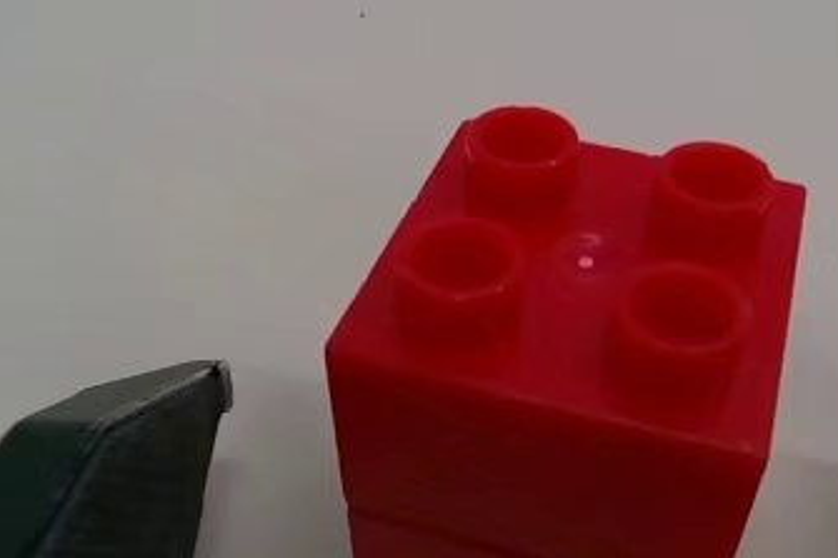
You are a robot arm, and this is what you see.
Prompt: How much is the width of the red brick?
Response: 0.032 meters

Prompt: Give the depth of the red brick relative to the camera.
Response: 0.068 meters

